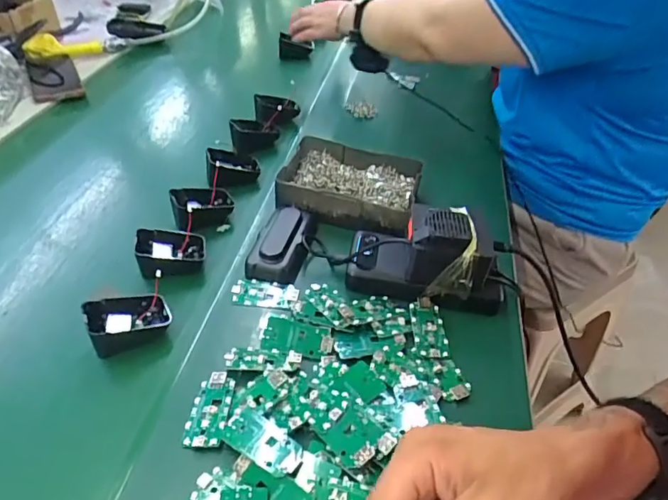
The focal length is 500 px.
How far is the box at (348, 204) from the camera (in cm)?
61.1
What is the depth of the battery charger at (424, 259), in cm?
49.6
